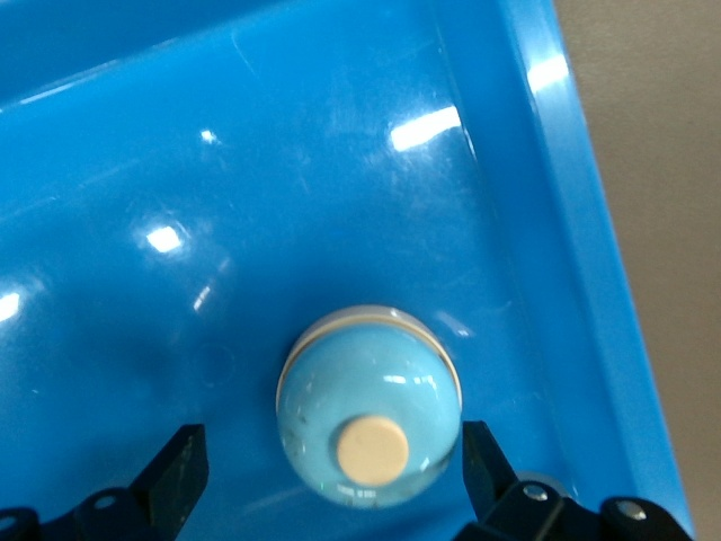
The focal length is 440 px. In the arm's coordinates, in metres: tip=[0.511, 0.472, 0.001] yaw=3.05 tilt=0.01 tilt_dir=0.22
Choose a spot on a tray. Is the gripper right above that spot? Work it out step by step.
Tray: pixel (283, 169)
Spot straight below the gripper: (334, 431)
Offset right in the picture ~ -0.016 m
Offset up in the picture ~ 0.096 m
Picture right, in the arm's axes = (cos(yaw), sin(yaw)) = (cos(3.05), sin(3.05)) = (-0.996, 0.091)
Picture up, in the arm's axes = (-sin(yaw), cos(yaw)) = (-0.091, -0.996)
Move = offset right * picture right + offset up * picture up = -0.016 * (-0.996, 0.091) + 0.096 * (-0.091, -0.996) = (0.007, -0.097) m
New position = tip + move = (0.511, 0.472) + (0.007, -0.097) = (0.518, 0.375) m
Distance to move = sqrt(0.007**2 + (-0.097)**2) = 0.097 m
Lined up (within 0.02 m)? 0.097 >= 0.02, so no
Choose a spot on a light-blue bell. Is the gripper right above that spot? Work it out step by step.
Light-blue bell: pixel (370, 422)
Spot straight below the gripper: (334, 431)
Offset right in the picture ~ 0.013 m
Offset up in the picture ~ 0.021 m
Picture right, in the arm's axes = (cos(yaw), sin(yaw)) = (cos(3.05), sin(3.05)) = (-0.996, 0.091)
Picture up, in the arm's axes = (-sin(yaw), cos(yaw)) = (-0.091, -0.996)
Move = offset right * picture right + offset up * picture up = 0.013 * (-0.996, 0.091) + 0.021 * (-0.091, -0.996) = (-0.015, -0.020) m
New position = tip + move = (0.511, 0.472) + (-0.015, -0.020) = (0.496, 0.452) m
Distance to move = sqrt((-0.015)**2 + (-0.020)**2) = 0.025 m
Lined up (within 0.02 m)? 0.025 >= 0.02, so no
